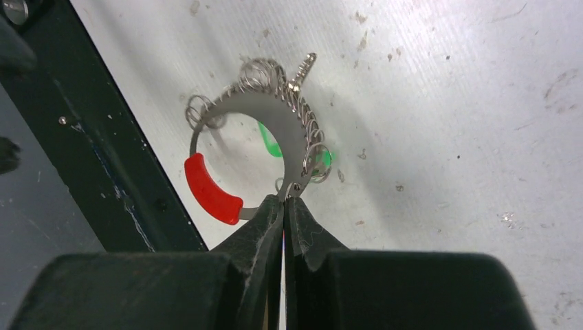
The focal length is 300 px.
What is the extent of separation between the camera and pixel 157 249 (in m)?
0.321

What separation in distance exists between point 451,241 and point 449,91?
0.111 m

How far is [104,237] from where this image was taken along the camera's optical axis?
13.43 inches

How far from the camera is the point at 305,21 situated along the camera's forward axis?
210 mm

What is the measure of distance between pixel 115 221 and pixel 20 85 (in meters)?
0.172

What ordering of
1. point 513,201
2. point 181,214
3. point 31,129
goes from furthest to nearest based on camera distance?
1. point 31,129
2. point 181,214
3. point 513,201

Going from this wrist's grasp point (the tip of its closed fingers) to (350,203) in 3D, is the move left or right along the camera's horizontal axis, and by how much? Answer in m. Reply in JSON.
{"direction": "right", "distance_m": 0.052}

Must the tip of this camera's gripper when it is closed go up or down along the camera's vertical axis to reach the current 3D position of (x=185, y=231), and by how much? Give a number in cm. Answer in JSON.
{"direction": "down", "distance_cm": 5.0}

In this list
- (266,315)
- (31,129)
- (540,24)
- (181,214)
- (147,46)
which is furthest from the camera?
(31,129)

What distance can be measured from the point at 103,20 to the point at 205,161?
0.153 meters

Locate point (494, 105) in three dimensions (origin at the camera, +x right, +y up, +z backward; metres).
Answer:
(0.132, 0.038, -0.190)

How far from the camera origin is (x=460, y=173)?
208mm

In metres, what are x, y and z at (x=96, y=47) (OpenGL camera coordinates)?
(-0.177, 0.107, -0.271)

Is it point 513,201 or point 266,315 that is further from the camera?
point 513,201

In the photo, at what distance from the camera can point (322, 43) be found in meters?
0.211

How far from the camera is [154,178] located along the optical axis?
0.970 feet

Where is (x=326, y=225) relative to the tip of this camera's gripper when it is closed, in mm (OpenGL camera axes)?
(34, -33, -103)

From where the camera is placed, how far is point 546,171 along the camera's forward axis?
192 mm

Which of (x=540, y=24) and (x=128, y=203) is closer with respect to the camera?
(x=540, y=24)

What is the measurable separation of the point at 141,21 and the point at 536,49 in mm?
287

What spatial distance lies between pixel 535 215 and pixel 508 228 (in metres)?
0.019

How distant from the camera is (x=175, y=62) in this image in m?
0.251

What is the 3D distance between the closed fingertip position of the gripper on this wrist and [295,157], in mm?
56

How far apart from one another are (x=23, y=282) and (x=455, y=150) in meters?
0.573

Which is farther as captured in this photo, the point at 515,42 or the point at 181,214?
the point at 181,214

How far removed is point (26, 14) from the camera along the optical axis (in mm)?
275

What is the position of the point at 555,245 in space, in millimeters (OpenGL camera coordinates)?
(183, -56, -203)
